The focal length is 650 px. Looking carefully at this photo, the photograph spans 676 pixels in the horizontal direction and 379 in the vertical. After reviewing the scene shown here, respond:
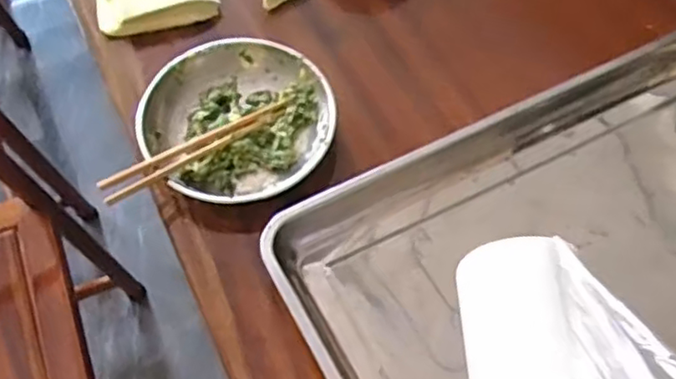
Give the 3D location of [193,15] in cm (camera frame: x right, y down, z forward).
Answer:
(-16.4, -19.5, 75.0)

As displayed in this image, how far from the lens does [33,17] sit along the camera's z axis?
4.925 feet

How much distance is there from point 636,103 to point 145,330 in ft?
3.074

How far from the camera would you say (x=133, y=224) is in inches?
53.11

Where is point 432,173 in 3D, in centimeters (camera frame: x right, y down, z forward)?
(9.2, -1.5, 64.8)

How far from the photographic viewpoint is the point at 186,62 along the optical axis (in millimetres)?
690

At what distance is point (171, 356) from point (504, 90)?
2.640 ft

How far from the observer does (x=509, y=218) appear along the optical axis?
2.113ft

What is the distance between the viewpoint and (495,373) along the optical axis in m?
0.330

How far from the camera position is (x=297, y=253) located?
59.6 cm

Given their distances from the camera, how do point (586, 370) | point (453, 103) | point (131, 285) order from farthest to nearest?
point (131, 285) > point (453, 103) > point (586, 370)

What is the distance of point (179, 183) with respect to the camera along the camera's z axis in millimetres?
632

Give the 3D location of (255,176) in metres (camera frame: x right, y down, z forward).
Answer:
(-0.085, -0.013, 0.666)

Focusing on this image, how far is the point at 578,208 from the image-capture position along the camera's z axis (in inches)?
25.24

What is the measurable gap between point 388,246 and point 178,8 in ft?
1.182

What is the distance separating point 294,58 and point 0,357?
0.556 meters

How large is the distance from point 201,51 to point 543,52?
1.260 ft

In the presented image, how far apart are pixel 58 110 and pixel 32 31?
0.644ft

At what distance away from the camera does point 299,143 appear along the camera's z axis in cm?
67.3

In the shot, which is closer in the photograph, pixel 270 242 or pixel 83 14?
pixel 270 242

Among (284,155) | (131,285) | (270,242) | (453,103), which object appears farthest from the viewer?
(131,285)

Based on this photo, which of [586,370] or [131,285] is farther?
[131,285]

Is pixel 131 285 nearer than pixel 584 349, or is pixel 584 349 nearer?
pixel 584 349
